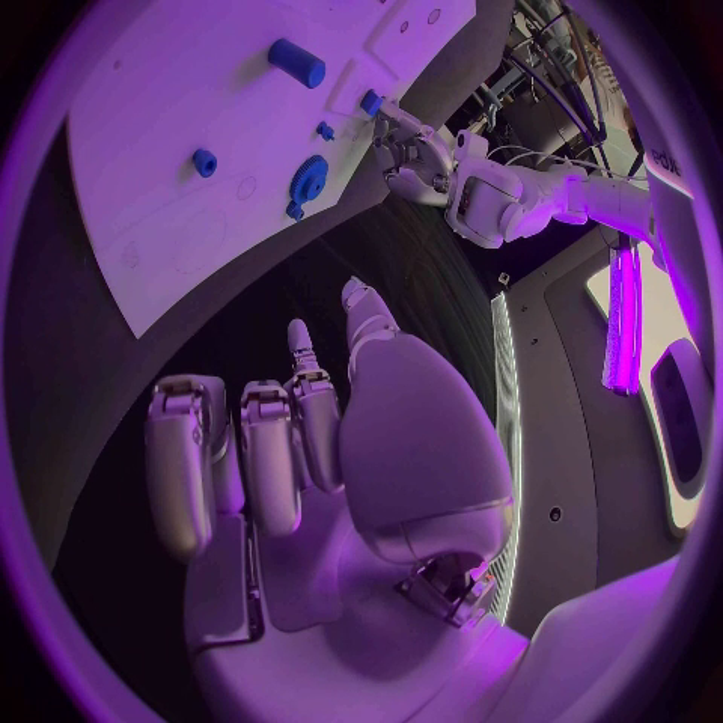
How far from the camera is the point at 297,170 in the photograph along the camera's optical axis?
0.662 ft

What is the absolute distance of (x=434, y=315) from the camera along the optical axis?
124.4cm

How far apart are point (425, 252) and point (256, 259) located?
1428mm

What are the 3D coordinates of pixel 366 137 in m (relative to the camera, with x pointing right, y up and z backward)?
(0.018, 0.296, -0.258)

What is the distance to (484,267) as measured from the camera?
8.213 feet

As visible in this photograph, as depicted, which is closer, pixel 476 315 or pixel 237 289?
pixel 237 289

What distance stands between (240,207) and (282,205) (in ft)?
0.254

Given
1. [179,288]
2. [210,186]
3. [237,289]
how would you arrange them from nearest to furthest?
[210,186] < [179,288] < [237,289]

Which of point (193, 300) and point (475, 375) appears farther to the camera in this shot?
point (475, 375)

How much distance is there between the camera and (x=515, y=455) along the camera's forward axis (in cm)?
161.1

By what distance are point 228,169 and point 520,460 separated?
249.8 cm

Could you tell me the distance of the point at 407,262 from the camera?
117.3 centimetres

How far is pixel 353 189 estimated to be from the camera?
1.358ft

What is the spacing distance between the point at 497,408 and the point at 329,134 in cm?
222.6

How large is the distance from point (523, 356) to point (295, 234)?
278.7 centimetres

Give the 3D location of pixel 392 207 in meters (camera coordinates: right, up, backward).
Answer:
(0.255, 0.864, -1.258)

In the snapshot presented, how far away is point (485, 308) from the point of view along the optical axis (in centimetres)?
238.1

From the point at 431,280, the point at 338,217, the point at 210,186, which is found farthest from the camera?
the point at 431,280

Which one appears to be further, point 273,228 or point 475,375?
point 475,375

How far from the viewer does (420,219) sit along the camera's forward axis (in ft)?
5.156

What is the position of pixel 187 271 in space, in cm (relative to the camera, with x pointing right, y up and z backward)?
(-17.8, 7.5, -16.3)

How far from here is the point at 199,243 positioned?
0.505ft

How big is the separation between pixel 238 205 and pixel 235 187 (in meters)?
0.023
